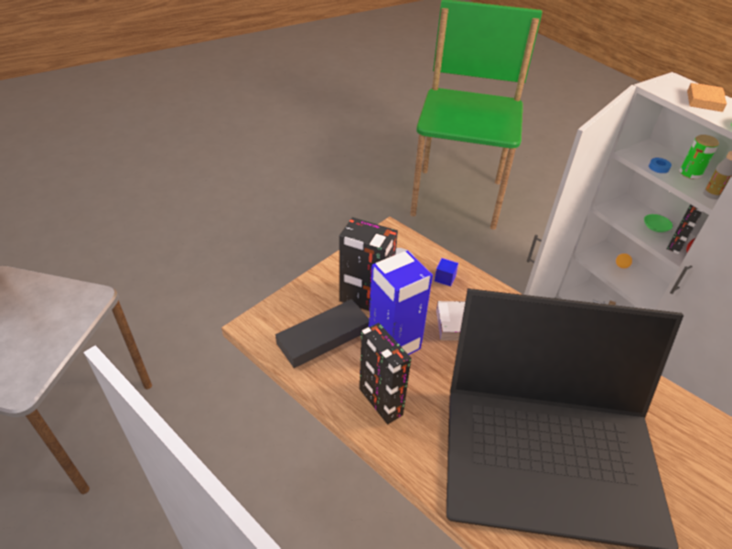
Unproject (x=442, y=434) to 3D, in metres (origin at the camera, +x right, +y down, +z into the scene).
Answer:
(0.132, 0.276, 0.971)

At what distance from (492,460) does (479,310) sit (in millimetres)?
247

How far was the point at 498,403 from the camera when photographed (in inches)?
39.57

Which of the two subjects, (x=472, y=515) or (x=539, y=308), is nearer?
(x=472, y=515)

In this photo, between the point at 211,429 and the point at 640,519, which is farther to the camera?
the point at 211,429

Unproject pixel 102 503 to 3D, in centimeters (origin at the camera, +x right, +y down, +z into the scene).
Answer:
(-76.9, 67.0, 164.0)

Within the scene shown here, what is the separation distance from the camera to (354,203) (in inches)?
107.53

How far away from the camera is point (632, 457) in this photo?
0.937 meters

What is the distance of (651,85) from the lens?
1687mm

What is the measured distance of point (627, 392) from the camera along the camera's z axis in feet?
3.201

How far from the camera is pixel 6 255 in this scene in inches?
93.92

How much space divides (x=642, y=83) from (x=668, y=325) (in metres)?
1.079

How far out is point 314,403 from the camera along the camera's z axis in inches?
39.68

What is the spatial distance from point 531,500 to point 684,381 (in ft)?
4.272

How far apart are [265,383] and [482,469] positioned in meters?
1.180

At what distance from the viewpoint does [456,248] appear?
251.5cm

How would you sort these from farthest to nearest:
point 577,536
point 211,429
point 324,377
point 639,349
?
1. point 211,429
2. point 324,377
3. point 639,349
4. point 577,536
